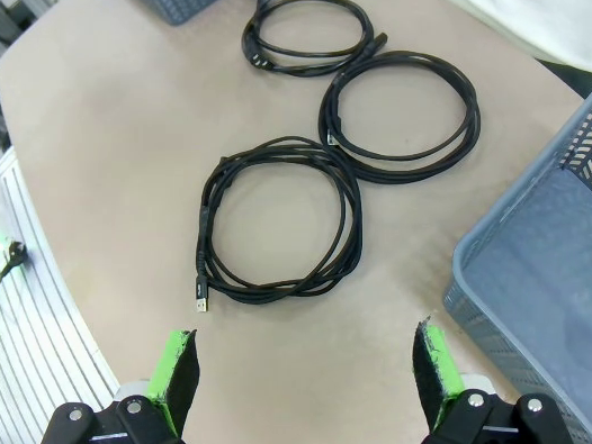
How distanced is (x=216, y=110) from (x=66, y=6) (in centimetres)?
50.4

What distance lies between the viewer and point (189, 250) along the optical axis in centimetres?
41.1

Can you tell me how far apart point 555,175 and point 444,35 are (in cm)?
21.8

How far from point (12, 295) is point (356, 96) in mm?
680

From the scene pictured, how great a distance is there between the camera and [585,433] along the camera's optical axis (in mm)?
187

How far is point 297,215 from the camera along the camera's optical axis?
400 mm

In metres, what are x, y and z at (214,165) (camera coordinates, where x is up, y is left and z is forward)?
(0.062, 0.090, 0.438)

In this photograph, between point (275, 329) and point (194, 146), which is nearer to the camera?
point (275, 329)

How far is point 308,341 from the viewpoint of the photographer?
1.175 feet

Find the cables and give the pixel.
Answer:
(351, 222)

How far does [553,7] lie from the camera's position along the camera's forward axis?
13.85 inches

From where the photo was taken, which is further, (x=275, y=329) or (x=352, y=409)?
(x=275, y=329)

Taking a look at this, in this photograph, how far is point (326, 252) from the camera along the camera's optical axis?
0.380 m

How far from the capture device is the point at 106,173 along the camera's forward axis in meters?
0.467

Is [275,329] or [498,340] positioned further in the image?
[275,329]

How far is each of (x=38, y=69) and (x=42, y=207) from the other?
295mm

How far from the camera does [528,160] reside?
370mm

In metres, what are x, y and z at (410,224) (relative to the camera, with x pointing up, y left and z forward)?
(-0.002, -0.108, 0.374)
